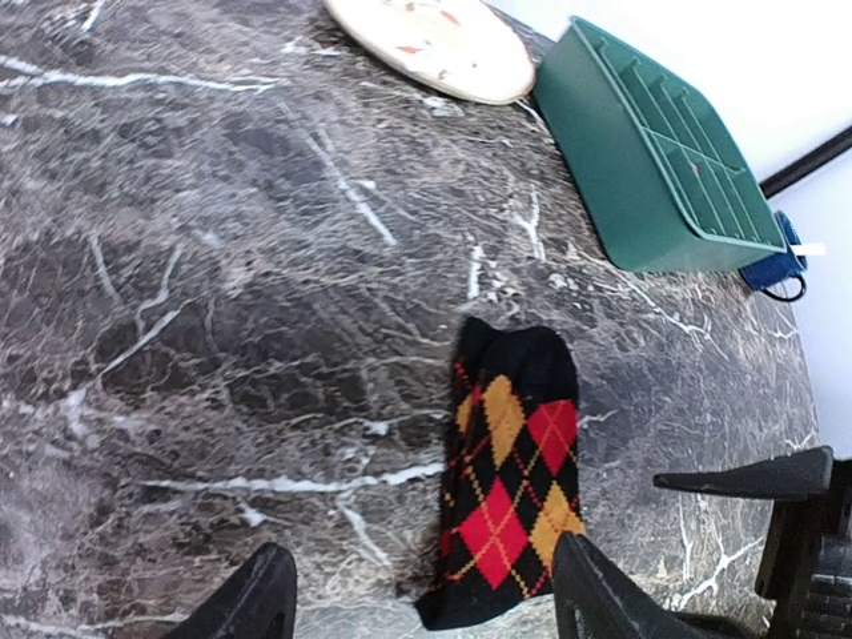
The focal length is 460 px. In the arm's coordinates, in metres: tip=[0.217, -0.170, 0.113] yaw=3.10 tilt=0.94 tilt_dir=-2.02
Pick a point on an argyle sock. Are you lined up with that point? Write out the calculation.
Argyle sock: at (510, 495)
Spot straight below the gripper: (304, 534)
Offset right in the picture ≈ 0.100 m
Offset up in the picture ≈ 0.017 m
Picture right, in the arm's axes = (cos(yaw), sin(yaw)) = (cos(3.10), sin(3.10)) = (-0.999, 0.042)
Picture up, in the arm's axes = (-sin(yaw), cos(yaw)) = (-0.042, -0.999)
Move = offset right · picture right + offset up · picture up = 0.100 · (-0.999, 0.042) + 0.017 · (-0.042, -0.999) = (-0.101, -0.013) m
Goal = tip + move = (0.217, -0.170) + (-0.101, -0.013) = (0.116, -0.183) m
Distance to move = √((-0.101)² + (-0.013)²) = 0.102 m
Lined up (within 0.02 m)? 0.102 ≥ 0.02, so no
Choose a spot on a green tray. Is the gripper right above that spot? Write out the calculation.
Green tray: at (675, 203)
Spot straight below the gripper: (304, 534)
Offset right in the picture ≈ 0.210 m
Offset up in the picture ≈ 0.193 m
Picture right, in the arm's axes = (cos(yaw), sin(yaw)) = (cos(3.10), sin(3.10)) = (-0.999, 0.042)
Picture up, in the arm's axes = (-sin(yaw), cos(yaw)) = (-0.042, -0.999)
Move = offset right · picture right + offset up · picture up = 0.210 · (-0.999, 0.042) + 0.193 · (-0.042, -0.999) = (-0.218, -0.184) m
Goal = tip + move = (0.217, -0.170) + (-0.218, -0.184) = (-0.001, -0.354) m
Distance to move = √((-0.218)² + (-0.184)²) = 0.285 m
Lined up (within 0.02 m)? 0.285 ≥ 0.02, so no
